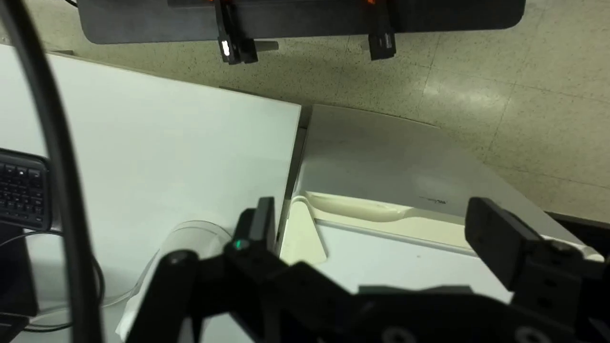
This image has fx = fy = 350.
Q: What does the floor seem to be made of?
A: It seems to be made of pale, speckled tiles.
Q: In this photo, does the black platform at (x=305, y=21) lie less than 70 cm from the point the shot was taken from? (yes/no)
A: yes
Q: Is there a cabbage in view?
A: No, there is no cabbage in view.
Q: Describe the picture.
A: A gripper's black fingers are above a white and grey appliance that looks like a small fridge, beside a white tabletop with a black keypad, with a tiled floor and a dark surface beyond.
